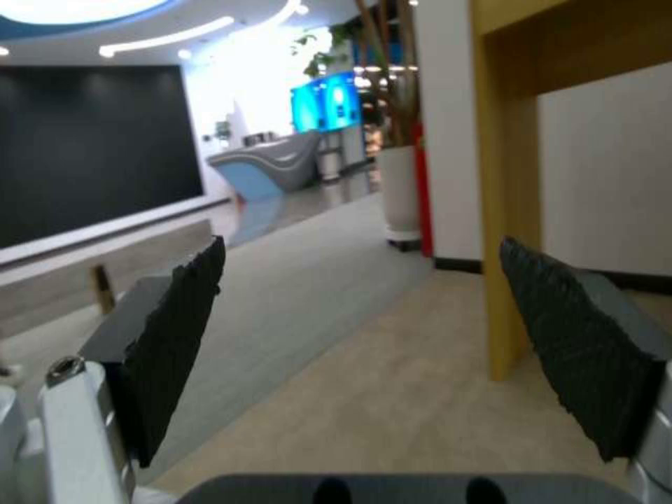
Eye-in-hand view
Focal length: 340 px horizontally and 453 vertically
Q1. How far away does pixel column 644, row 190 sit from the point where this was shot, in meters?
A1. Roughly 1.15 metres from the viewpoint.

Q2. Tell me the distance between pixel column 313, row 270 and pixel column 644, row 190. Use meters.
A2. My estimate is 1.62 metres.

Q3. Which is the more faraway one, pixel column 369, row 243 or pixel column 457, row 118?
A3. Pixel column 369, row 243 is more distant.

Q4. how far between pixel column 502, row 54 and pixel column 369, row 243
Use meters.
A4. They're about 1.69 metres apart.

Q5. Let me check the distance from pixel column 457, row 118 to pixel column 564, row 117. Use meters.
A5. Best guess: 0.42 metres.

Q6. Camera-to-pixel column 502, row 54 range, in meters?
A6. Looks like 0.87 metres.

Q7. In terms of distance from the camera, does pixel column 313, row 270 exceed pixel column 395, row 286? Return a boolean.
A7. true

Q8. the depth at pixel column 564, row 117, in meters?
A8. Approximately 1.27 metres.

